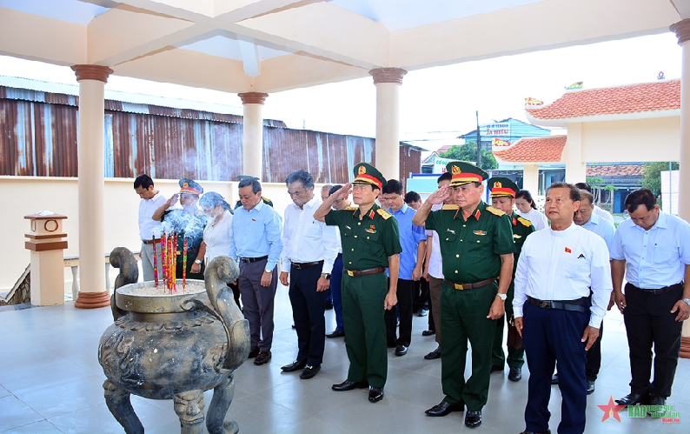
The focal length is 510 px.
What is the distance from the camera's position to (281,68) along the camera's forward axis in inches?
311

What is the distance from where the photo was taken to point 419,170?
1731 cm

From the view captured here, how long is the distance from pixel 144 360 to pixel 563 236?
2.46m

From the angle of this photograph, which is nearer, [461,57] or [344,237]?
[344,237]

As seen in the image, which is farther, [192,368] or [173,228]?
[173,228]

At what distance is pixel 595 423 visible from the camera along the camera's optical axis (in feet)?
11.1

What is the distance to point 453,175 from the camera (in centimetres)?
347

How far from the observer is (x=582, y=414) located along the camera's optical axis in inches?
120

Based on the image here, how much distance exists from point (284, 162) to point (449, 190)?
10.6 meters

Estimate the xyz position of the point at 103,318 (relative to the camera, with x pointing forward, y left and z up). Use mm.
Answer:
(6188, 2935, -1238)

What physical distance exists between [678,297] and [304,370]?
2855 millimetres

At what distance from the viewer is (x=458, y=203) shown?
11.2 ft

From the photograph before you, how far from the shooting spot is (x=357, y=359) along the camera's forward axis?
397 cm

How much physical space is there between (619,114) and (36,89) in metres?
11.4

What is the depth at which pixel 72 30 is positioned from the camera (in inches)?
253

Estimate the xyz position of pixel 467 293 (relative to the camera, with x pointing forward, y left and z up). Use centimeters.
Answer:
(337, -81, -51)

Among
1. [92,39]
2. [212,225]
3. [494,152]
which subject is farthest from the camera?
[494,152]

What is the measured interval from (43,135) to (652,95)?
471 inches

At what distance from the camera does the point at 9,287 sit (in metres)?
9.64

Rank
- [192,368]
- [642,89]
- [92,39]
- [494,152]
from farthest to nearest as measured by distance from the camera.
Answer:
[494,152], [642,89], [92,39], [192,368]

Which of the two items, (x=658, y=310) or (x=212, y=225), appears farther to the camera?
(x=212, y=225)

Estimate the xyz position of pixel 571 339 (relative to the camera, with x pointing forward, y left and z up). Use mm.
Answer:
(3004, -1338, -724)

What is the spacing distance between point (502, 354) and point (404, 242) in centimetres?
155
